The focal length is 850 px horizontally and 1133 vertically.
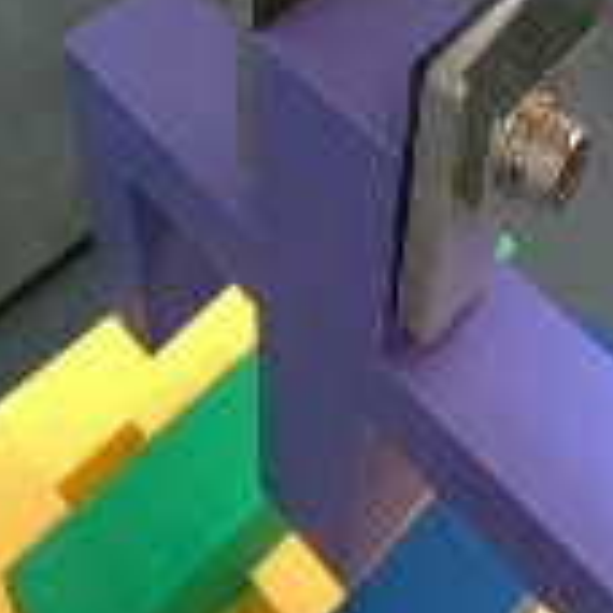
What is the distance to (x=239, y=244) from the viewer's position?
16.6cm

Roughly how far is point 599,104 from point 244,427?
1.085 ft

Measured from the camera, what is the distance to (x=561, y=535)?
5.15 inches

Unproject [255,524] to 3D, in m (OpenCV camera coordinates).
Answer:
(-0.016, 0.051, 0.258)

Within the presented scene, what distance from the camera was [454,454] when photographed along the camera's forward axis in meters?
0.142

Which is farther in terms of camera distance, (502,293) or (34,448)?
(34,448)

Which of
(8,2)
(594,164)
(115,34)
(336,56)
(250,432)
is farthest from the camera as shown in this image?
(594,164)

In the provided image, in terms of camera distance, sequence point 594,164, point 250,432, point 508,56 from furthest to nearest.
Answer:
point 594,164
point 250,432
point 508,56

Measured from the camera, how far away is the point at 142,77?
18.3 centimetres

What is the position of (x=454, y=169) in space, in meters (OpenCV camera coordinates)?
(0.020, -0.014, 0.116)

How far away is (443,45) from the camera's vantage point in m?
0.117

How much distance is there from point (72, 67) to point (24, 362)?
210 mm

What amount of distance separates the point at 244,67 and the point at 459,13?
3.6cm

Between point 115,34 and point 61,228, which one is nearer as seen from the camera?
point 115,34

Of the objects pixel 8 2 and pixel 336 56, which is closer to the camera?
pixel 336 56

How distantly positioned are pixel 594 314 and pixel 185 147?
0.979 ft

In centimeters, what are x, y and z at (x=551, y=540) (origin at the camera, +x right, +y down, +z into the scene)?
(3.9, 2.8, 13.2)

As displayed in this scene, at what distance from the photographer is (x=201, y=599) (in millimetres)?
252

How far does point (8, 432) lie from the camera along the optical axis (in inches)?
11.53

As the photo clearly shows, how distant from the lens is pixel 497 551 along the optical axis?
0.144m

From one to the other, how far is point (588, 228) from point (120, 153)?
325mm

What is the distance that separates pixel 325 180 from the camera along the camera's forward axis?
13.7cm

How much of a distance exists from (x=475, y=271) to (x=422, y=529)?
125 millimetres
